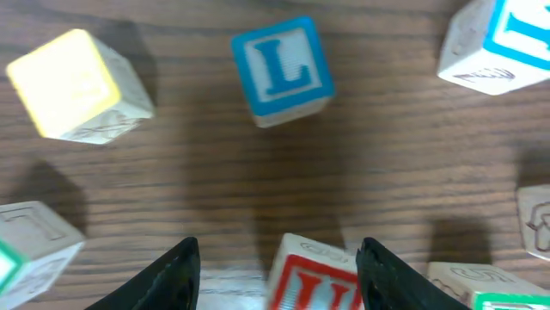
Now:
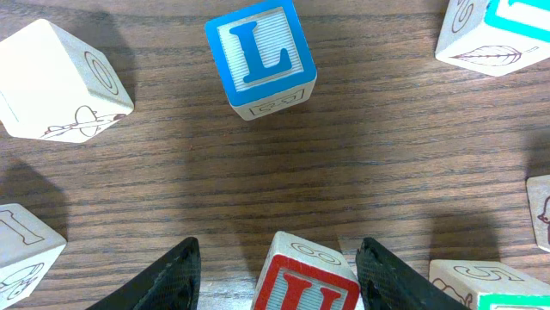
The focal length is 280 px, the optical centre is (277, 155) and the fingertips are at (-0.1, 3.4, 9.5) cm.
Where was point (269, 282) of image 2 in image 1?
[283, 280]
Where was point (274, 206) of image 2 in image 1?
[285, 209]
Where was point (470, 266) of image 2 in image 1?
[465, 268]
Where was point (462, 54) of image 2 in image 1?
[463, 74]
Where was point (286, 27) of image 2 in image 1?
[307, 46]
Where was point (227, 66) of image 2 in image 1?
[249, 78]
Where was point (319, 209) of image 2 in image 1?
[327, 213]
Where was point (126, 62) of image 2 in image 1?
[149, 69]
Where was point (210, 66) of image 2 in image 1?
[229, 76]
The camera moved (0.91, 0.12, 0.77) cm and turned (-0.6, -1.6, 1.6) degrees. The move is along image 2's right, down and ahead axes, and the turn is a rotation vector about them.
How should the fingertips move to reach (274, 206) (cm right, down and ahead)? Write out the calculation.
In image 1: (285, 209)
Lens distortion: small
Without the rotation = (285, 209) rotated by (0.6, 1.6, -1.6) degrees = (294, 206)
Parallax in x = 294 - 274 = 20 px
Pixels from centre = 294 - 277 = 17 px
Depth = (focal length * move right - pixels from centre * move ahead) / parallax = (280 * 0.91 - 17 * 0.77) / 20 = (254.8 - 13.09) / 20 = 241.71 / 20 = 12.1 cm
Right of the camera = (x - centre x) * depth / focal length = (274 - 277) * 12.1 / 280 = -0.1 cm
Down from the camera = (y - centre y) * depth / focal length = (206 - 155) * 12.1 / 280 = 2.2 cm
Offset = (right, down, depth) - fingertips = (-0.1, 2.2, 12.1) - (-0.1, 3.4, 9.5) = (0.0, -1.2, 2.6) cm
If I closed now, would that point be between the fingertips? no
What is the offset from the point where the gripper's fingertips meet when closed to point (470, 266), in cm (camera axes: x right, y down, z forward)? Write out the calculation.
In image 1: (465, 268)
Lens distortion: small
Without the rotation = (465, 268) rotated by (0.6, 1.6, -1.6) degrees = (479, 261)
Parallax in x = 479 - 470 = 9 px, too small to triangulate
Depth by eye: about 10.9 cm
Right of the camera = (x - centre x) * depth / focal length = (470 - 277) * 10.9 / 280 = 7.5 cm
Down from the camera = (y - centre y) * depth / focal length = (266 - 155) * 10.9 / 280 = 4.3 cm
Offset = (right, down, depth) - fingertips = (7.5, 4.3, 10.9) - (-0.1, 3.4, 9.5) = (7.6, 0.9, 1.4) cm
If I closed now, would that point be between the fingertips? no
